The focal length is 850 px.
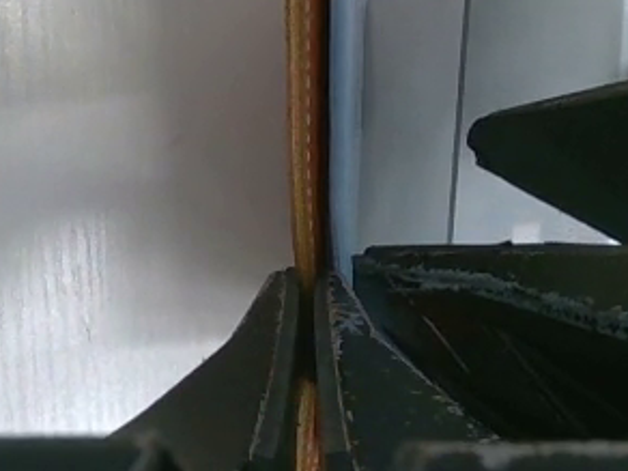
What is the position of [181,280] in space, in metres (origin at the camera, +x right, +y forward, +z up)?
(-0.029, 0.187, -0.010)

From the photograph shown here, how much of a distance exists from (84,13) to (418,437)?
112mm

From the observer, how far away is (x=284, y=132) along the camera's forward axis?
0.620 feet

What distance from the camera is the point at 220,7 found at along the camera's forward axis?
0.171 meters

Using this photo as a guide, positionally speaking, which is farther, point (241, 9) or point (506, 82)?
point (506, 82)

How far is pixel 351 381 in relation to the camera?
94 millimetres

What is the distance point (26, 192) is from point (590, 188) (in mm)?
114

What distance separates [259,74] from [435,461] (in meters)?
0.155

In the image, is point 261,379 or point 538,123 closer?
point 261,379

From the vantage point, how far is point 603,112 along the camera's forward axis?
0.163m

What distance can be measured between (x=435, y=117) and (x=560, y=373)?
0.077 metres

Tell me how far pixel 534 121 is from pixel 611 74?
0.057m

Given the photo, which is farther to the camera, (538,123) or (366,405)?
(538,123)

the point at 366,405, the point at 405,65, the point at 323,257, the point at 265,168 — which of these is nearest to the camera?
the point at 366,405

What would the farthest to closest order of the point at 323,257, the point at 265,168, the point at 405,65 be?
the point at 265,168 > the point at 405,65 > the point at 323,257

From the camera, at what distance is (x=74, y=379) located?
181 mm

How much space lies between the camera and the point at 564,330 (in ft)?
0.380

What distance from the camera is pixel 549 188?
0.597 ft

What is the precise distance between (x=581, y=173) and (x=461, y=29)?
0.132ft

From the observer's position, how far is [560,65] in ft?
0.678

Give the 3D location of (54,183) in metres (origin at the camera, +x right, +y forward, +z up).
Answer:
(-0.051, 0.165, 0.010)

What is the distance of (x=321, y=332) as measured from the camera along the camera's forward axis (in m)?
0.113

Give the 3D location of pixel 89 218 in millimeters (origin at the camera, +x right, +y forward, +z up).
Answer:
(-45, 171, 4)
